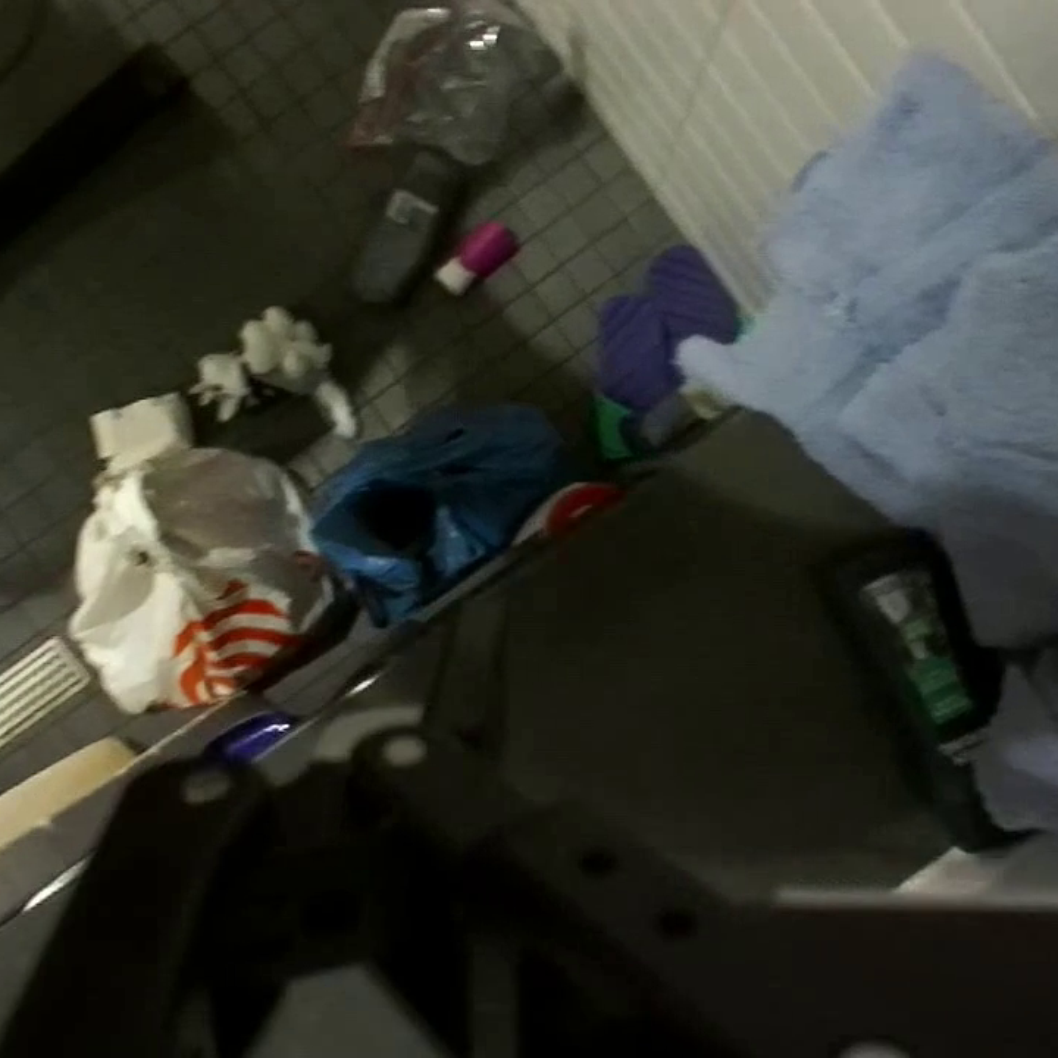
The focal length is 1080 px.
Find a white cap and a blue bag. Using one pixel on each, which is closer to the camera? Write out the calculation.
White cap: at (457, 276), depth ≈ 137.4 cm
Blue bag: at (423, 504), depth ≈ 122.0 cm
Comparison: 122.0 < 137.4
Closer: blue bag
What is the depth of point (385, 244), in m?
1.361
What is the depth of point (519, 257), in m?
1.421
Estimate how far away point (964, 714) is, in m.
0.439
